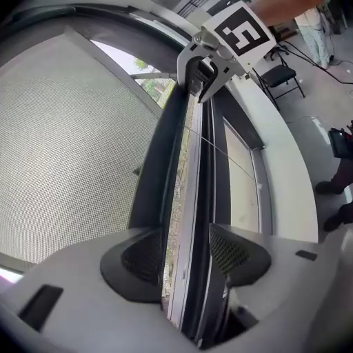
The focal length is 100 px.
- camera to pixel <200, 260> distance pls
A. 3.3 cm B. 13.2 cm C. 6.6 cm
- B
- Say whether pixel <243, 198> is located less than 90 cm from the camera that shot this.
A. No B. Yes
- B
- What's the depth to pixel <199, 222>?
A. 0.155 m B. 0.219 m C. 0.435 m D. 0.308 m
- A
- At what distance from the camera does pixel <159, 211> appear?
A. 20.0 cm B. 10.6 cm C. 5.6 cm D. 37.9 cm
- B
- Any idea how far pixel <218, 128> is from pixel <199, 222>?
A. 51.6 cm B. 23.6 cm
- B
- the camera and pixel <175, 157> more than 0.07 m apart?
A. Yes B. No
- A
